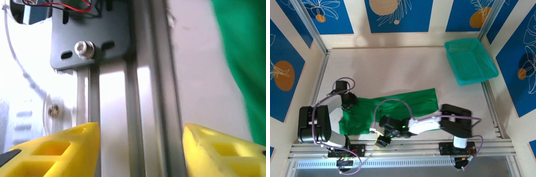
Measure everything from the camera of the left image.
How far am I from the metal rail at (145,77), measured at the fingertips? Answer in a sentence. The gap is 37 mm.
